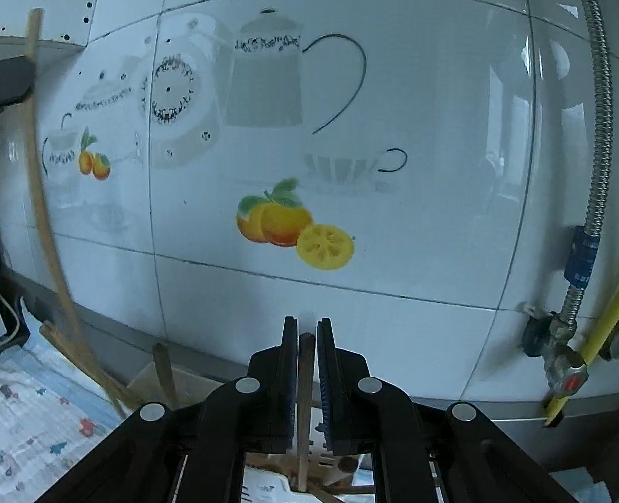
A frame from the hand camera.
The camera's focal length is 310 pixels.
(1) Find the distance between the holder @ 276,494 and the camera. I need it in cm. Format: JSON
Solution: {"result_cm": 18.3}
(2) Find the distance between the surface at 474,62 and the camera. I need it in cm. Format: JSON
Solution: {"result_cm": 17.0}
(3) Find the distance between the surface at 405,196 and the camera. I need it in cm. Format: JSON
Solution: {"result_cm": 21.6}
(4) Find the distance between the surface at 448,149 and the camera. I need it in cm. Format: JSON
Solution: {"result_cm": 19.7}
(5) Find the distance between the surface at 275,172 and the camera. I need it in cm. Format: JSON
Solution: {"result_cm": 23.3}
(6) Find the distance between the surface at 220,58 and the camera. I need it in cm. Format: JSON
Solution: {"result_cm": 21.2}
